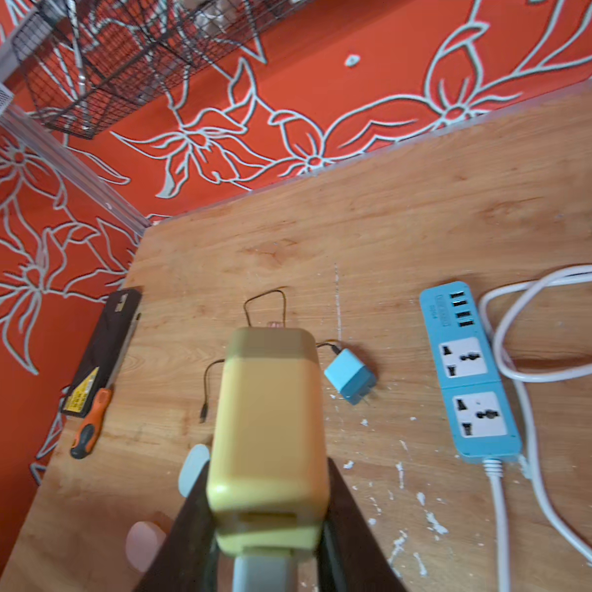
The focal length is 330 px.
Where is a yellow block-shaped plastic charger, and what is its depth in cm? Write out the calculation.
Pixel: (268, 477)
Endpoints: (213, 441), (324, 444)
Apparent span = sqrt((324 - 213)**2 + (444 - 441)**2) = 111 px
Real span ~ 2.5 cm
Distance from the camera = focal length * real span / apparent span = 330 * 2.5 / 111 = 7.4 cm
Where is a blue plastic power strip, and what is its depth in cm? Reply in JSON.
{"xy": [482, 422], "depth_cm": 28.9}
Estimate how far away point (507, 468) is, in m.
0.29
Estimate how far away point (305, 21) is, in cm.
46.0
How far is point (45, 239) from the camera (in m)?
0.72
